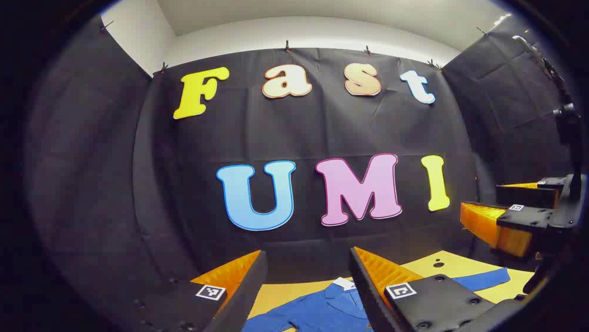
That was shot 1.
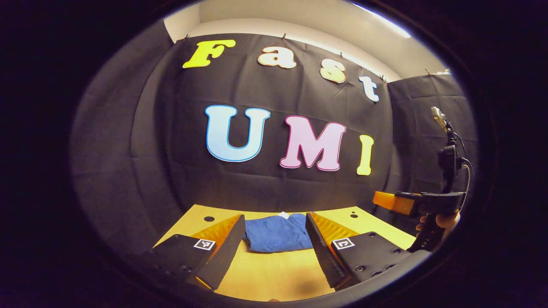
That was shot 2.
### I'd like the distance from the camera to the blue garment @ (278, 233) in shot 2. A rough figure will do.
~21 inches.

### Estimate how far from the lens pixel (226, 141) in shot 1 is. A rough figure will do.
~34 inches.

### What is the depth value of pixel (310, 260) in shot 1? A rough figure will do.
~30 inches.

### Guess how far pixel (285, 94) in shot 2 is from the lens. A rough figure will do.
~26 inches.

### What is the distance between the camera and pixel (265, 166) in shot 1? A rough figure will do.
~32 inches.

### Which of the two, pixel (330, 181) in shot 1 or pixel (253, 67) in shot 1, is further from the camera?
Pixel (253, 67) in shot 1.

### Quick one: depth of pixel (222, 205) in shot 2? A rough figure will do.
~28 inches.

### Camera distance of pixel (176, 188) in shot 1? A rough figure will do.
~33 inches.

